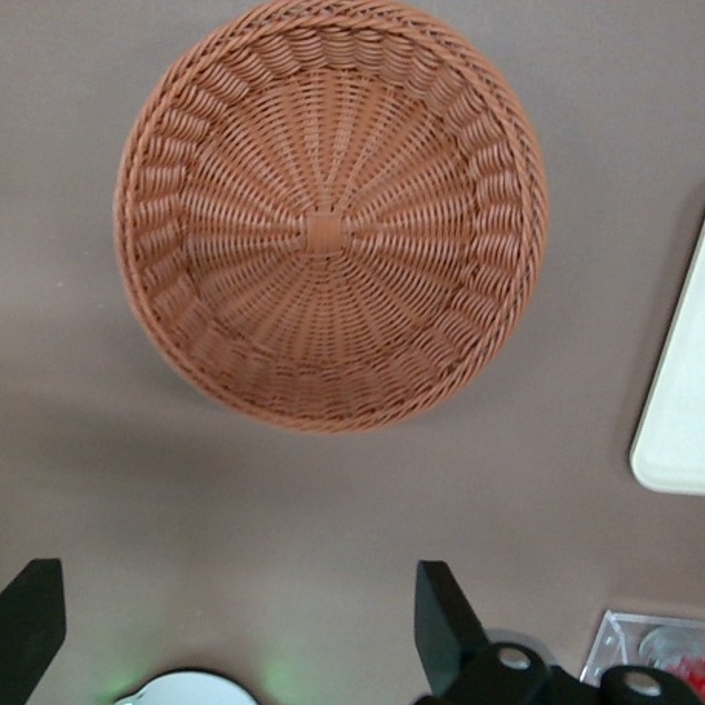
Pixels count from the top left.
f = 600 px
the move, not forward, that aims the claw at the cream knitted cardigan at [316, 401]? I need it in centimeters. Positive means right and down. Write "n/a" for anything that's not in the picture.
n/a
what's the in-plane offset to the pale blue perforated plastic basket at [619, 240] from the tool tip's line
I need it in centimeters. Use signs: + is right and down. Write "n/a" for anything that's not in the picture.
n/a
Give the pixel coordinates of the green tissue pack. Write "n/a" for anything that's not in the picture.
n/a
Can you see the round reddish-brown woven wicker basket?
yes
